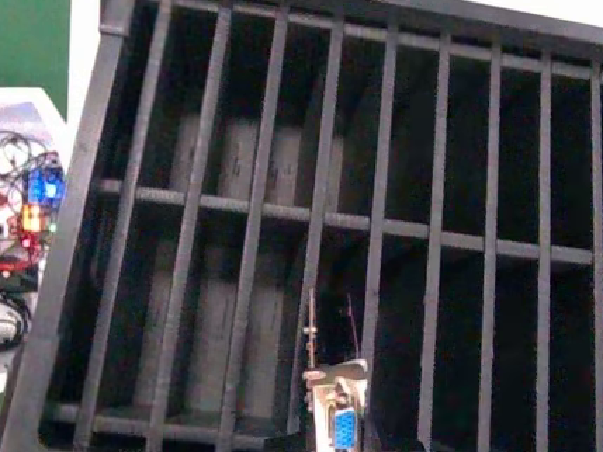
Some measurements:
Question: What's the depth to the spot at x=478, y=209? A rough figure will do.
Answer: Its depth is about 39 cm.

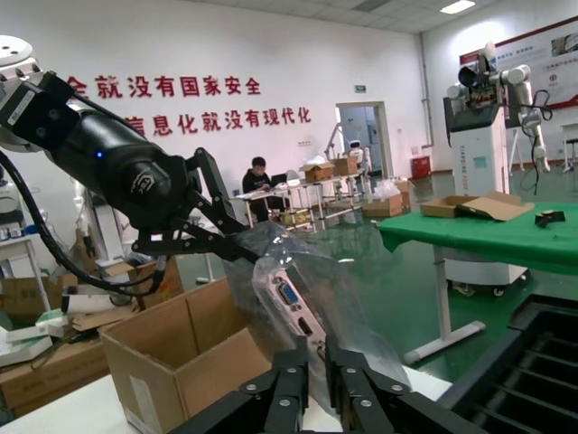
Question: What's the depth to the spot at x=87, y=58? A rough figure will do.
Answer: Its depth is about 430 cm.

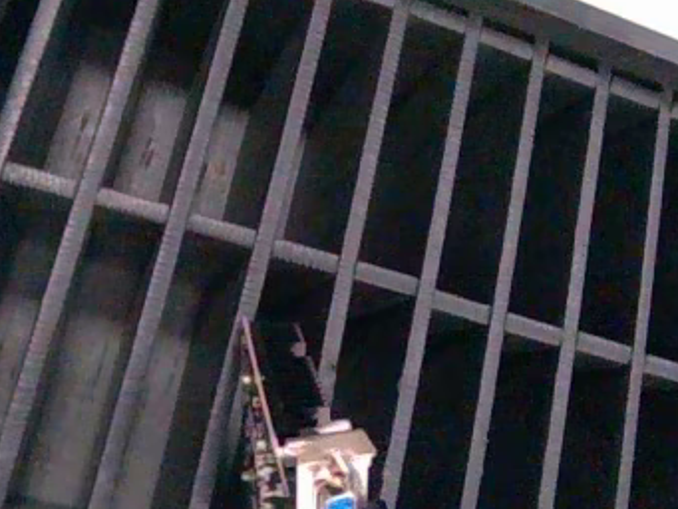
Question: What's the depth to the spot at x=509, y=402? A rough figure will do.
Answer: Its depth is about 31 cm.

